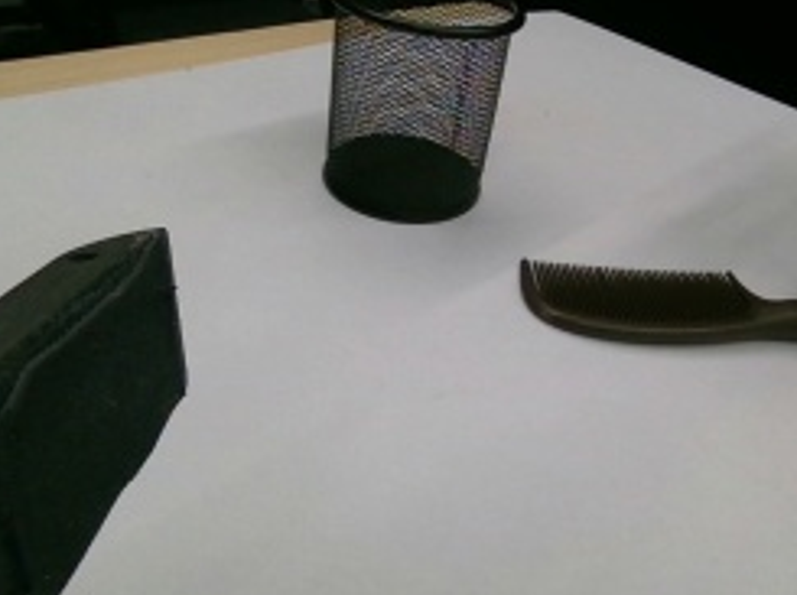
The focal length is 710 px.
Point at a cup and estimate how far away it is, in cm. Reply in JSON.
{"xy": [444, 40], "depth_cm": 29.4}
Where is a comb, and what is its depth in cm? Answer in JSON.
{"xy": [622, 304], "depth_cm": 31.6}
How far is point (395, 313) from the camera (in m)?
0.29
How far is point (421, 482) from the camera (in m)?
0.23
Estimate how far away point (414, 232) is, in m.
0.34
